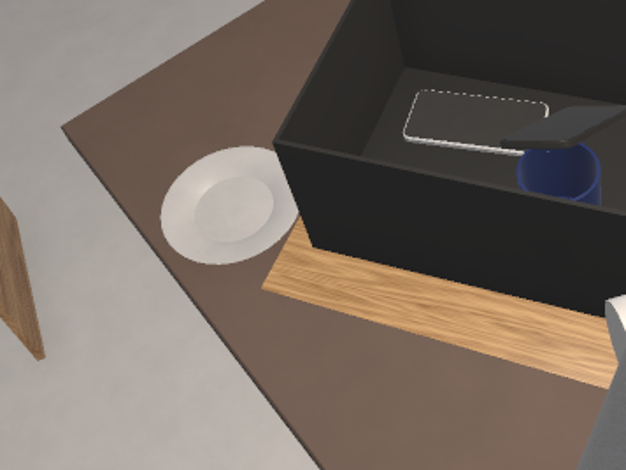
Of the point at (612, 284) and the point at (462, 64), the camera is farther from the point at (462, 64).
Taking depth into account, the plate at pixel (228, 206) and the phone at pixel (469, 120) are 27.2 centimeters apart.
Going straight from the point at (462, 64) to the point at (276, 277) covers 31.6 centimeters.
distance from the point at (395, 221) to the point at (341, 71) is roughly 17.1 centimeters
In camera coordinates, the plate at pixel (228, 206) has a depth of 116.8 centimeters.
